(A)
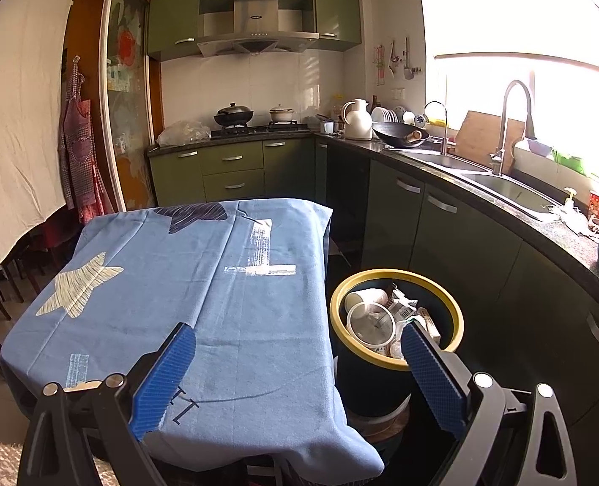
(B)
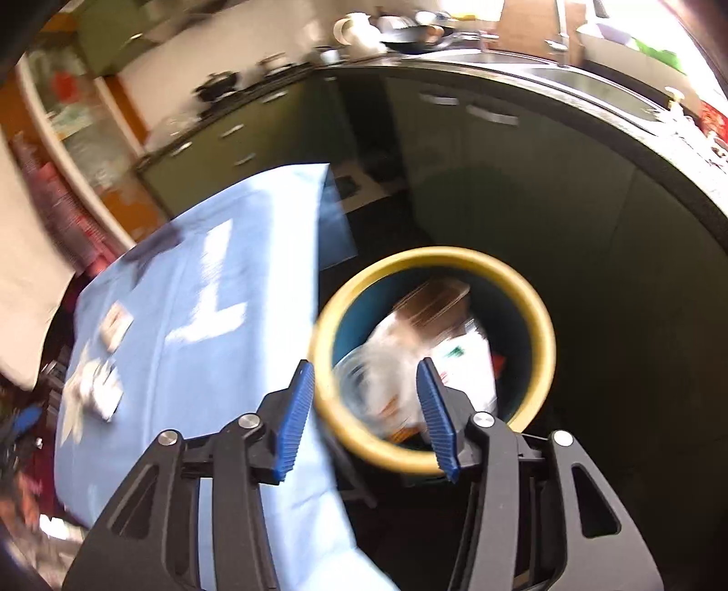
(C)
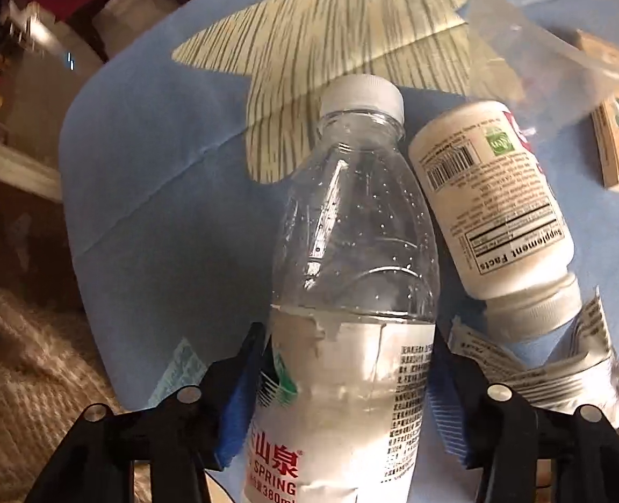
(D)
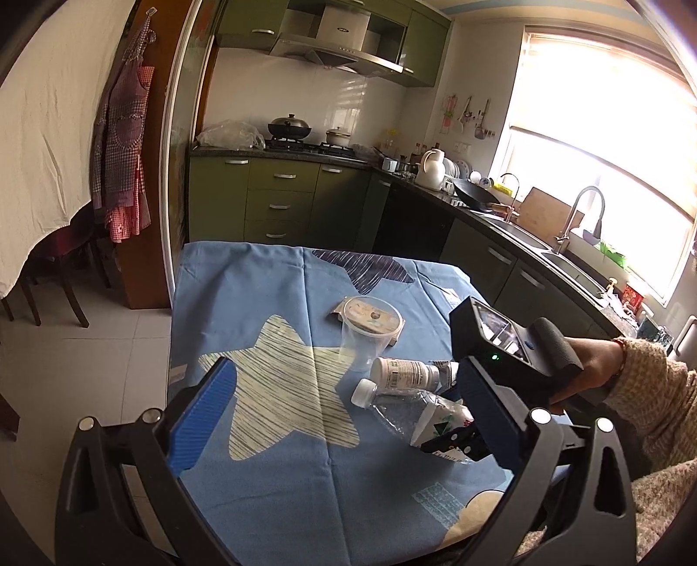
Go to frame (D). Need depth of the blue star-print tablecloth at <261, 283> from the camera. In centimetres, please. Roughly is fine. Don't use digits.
forty-six centimetres
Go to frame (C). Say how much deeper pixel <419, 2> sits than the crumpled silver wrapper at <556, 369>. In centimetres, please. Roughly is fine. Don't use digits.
eight centimetres
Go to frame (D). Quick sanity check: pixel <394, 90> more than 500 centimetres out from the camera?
no
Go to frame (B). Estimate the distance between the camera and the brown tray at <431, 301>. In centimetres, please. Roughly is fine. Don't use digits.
thirty centimetres
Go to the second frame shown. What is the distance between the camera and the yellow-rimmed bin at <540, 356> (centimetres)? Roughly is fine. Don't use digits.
twenty-one centimetres
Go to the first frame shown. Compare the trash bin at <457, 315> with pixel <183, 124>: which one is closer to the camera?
the trash bin at <457, 315>
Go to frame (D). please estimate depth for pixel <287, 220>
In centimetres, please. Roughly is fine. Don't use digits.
one hundred eighty-three centimetres
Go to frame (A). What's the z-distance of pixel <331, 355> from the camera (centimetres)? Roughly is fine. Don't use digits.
twenty-eight centimetres
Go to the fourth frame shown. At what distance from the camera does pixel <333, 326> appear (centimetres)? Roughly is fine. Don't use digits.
forty-two centimetres
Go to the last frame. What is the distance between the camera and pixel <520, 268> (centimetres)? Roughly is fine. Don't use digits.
eighty-nine centimetres
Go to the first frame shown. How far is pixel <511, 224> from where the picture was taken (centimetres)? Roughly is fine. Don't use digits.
forty-five centimetres
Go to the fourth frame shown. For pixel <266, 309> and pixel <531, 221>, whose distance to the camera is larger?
pixel <531, 221>
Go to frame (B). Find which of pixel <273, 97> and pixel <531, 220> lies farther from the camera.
pixel <273, 97>
